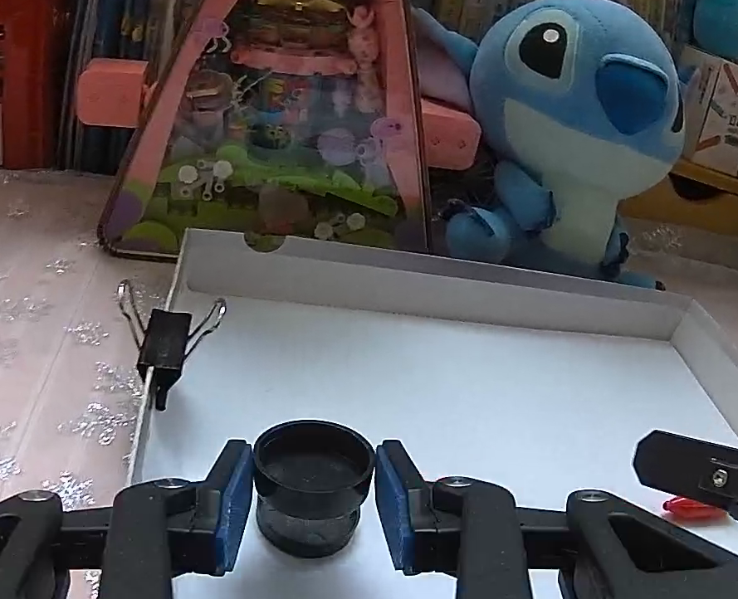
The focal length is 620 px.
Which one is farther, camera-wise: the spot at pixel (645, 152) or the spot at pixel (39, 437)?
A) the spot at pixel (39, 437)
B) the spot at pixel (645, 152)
B
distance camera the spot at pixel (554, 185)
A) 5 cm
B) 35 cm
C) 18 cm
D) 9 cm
B
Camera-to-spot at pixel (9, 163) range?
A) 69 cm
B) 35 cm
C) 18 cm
B
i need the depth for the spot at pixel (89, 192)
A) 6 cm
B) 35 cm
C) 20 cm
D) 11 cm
B
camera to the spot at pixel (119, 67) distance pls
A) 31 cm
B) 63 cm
A
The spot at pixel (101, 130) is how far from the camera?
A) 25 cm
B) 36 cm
B
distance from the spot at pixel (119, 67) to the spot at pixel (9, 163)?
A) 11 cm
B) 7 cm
A
